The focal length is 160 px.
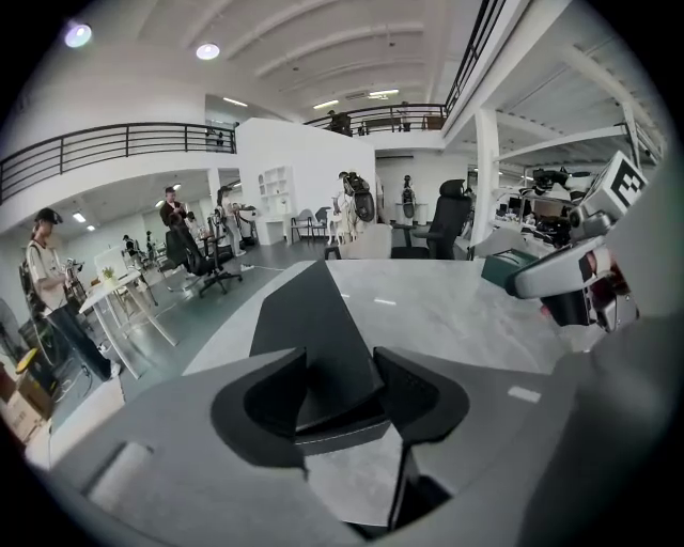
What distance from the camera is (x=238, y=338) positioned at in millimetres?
297

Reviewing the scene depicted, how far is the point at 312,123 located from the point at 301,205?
3.441 meters

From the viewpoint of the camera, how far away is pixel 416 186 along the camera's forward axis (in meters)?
4.673

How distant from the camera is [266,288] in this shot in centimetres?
48.4

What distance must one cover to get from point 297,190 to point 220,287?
2814 millimetres

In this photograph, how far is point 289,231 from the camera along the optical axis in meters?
3.697

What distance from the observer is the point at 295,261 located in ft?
8.992

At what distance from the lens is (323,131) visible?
2909mm

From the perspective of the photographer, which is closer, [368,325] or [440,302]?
[368,325]

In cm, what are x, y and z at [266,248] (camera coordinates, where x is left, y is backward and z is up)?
(181.9, -368.5, 51.8)

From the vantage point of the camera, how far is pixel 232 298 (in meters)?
1.765

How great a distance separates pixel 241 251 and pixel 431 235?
3923 mm

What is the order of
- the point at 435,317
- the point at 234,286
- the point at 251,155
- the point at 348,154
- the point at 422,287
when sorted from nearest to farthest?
1. the point at 435,317
2. the point at 422,287
3. the point at 234,286
4. the point at 348,154
5. the point at 251,155

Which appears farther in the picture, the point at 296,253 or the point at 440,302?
the point at 296,253

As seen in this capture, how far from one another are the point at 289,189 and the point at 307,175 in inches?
21.88

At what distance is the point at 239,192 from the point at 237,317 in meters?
8.240

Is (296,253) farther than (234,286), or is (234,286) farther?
(296,253)

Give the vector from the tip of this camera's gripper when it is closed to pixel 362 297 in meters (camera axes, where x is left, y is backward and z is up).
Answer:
(-0.046, -0.303, -0.019)

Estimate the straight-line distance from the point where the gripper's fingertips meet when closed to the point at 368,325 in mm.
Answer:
224

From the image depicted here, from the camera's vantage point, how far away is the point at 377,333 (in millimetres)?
297

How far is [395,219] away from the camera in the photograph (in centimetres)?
535.2

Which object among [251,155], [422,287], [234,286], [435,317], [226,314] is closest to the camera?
[435,317]

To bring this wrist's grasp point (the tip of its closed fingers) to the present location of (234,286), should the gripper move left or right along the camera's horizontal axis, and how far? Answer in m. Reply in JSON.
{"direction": "left", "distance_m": 1.527}

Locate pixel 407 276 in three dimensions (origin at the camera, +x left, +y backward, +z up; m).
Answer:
(-0.214, -0.505, -0.021)

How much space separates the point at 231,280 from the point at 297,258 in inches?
46.67

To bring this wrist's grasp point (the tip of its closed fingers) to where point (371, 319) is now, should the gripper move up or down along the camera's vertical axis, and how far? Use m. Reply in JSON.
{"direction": "down", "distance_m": 0.055}

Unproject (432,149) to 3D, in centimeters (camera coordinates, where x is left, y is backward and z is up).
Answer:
(-244.2, -343.2, 327.4)
